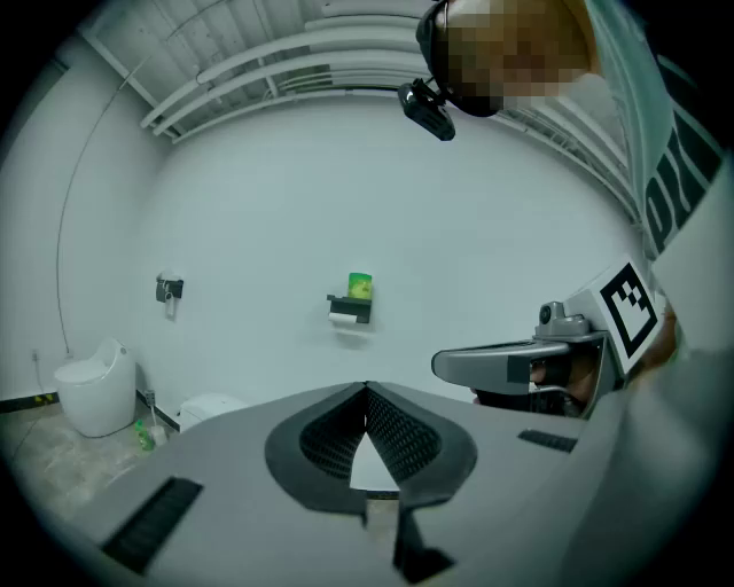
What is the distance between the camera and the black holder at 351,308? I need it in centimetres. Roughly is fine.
72 cm
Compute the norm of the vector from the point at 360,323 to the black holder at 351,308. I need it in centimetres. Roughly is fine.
7 cm
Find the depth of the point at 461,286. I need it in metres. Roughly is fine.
0.71 m
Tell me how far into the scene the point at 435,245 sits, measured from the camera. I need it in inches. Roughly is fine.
29 in
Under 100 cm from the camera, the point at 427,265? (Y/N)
Y
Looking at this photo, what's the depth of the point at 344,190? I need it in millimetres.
768 mm
